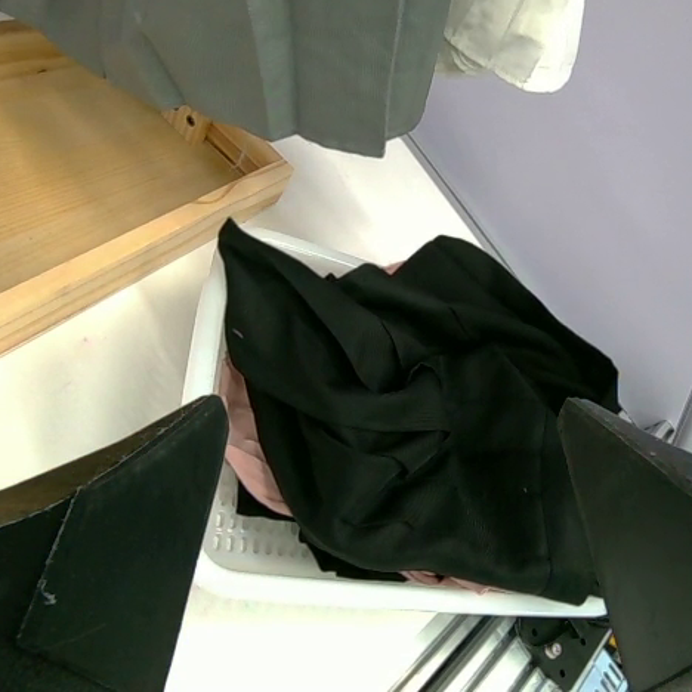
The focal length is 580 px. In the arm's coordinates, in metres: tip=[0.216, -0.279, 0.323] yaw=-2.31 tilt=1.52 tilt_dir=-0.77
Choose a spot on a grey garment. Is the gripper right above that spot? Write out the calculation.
Grey garment: pixel (170, 40)
Spot straight below the gripper: (152, 624)
Gap right in the image ≈ -0.108 m (as if seen from straight overhead; perspective puts the point's pixel right of the landing spot)
Gap up in the image ≈ 0.319 m
Image right, in the arm's axes = (cos(yaw), sin(yaw)) = (cos(-2.31), sin(-2.31)) = (-0.674, -0.739)
Image up, in the arm's axes = (-sin(yaw), cos(yaw)) = (0.739, -0.674)
Move = gap right · image right + gap up · image up = -0.108 · (-0.674, -0.739) + 0.319 · (0.739, -0.674) = (0.309, -0.135) m
New position = tip + move = (0.216, -0.279) + (0.309, -0.135) = (0.525, -0.414) m
Length of the move = √(0.309² + (-0.135)²) = 0.337 m
Lined up (within 0.02 m)? 0.337 ≥ 0.02, so no
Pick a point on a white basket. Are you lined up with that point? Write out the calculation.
White basket: pixel (252, 559)
Spot straight below the gripper: (152, 624)
Gap right in the image ≈ 0.055 m
Gap up in the image ≈ 0.047 m
Image right, in the arm's axes = (cos(yaw), sin(yaw)) = (cos(-2.31), sin(-2.31)) = (-0.674, -0.739)
Image up, in the arm's axes = (-sin(yaw), cos(yaw)) = (0.739, -0.674)
Move = gap right · image right + gap up · image up = 0.055 · (-0.674, -0.739) + 0.047 · (0.739, -0.674) = (-0.002, -0.072) m
New position = tip + move = (0.216, -0.279) + (-0.002, -0.072) = (0.214, -0.351) m
Length of the move = √((-0.002)² + (-0.072)²) = 0.072 m
Lined up (within 0.02 m)? 0.072 ≥ 0.02, so no
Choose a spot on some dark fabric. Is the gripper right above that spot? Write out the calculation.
Dark fabric: pixel (410, 389)
Spot straight below the gripper: (152, 624)
Gap right in the image ≈ 0.110 m
Gap up in the image ≈ 0.139 m
Image right, in the arm's axes = (cos(yaw), sin(yaw)) = (cos(-2.31), sin(-2.31)) = (-0.674, -0.739)
Image up, in the arm's axes = (-sin(yaw), cos(yaw)) = (0.739, -0.674)
Move = gap right · image right + gap up · image up = 0.110 · (-0.674, -0.739) + 0.139 · (0.739, -0.674) = (0.029, -0.175) m
New position = tip + move = (0.216, -0.279) + (0.029, -0.175) = (0.245, -0.454) m
Length of the move = √(0.029² + (-0.175)²) = 0.177 m
Lined up (within 0.02 m)? 0.177 ≥ 0.02, so no
